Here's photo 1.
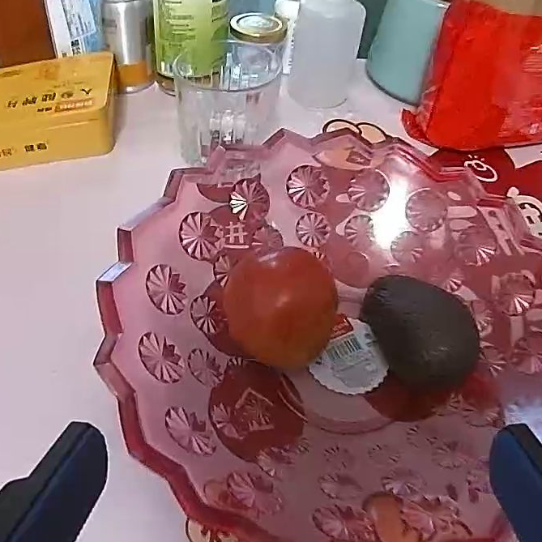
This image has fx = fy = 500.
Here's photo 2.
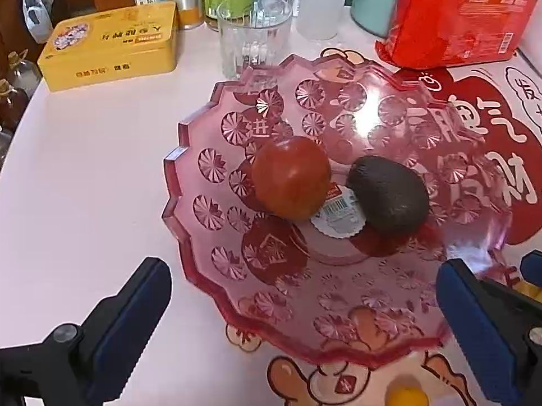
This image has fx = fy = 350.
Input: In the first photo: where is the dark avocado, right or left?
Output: right
